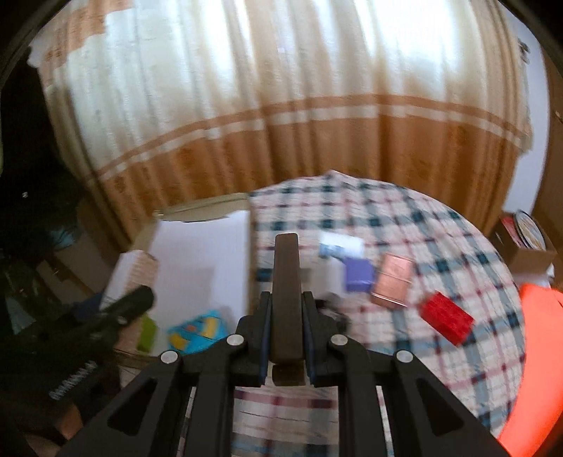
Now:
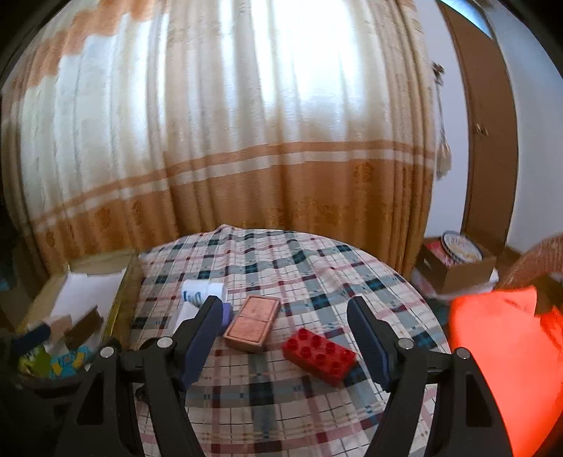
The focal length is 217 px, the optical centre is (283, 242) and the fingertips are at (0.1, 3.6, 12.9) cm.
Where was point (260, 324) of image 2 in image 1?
[402, 283]
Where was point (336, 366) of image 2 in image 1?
[461, 329]
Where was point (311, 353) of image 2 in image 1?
[446, 315]
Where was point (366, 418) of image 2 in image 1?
[474, 375]
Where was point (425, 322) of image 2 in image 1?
[515, 304]
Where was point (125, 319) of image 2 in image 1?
[251, 269]
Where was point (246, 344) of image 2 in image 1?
[392, 302]
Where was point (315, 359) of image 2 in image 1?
[448, 320]
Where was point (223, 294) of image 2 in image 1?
[361, 248]
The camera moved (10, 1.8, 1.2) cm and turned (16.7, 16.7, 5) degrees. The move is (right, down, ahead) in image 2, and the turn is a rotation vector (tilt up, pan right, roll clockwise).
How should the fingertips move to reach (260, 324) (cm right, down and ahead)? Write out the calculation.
In image 1: (402, 283)
Lens distortion: too large to triangulate
Depth by eye ≈ 21.4 cm
Right of the camera ≈ -2.4 cm
Down from the camera ≈ 8.6 cm
From the fingertips = (right, down, depth) − fingertips = (-2.4, 8.6, 21.4) − (0.1, 3.6, 12.9) = (-2.5, 5.0, 8.5) cm
Would closing now pinch that exact spot? no
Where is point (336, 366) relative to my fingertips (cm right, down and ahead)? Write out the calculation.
In image 1: (461, 329)
Lens distortion: too large to triangulate
Depth by eye ≈ 15.6 cm
Right of the camera ≈ 4.4 cm
Down from the camera ≈ 10.5 cm
From the fingertips = (right, down, depth) − fingertips = (4.4, 10.5, 15.6) − (0.1, 3.6, 12.9) = (4.3, 6.9, 2.7) cm
Would closing now pinch that exact spot? no
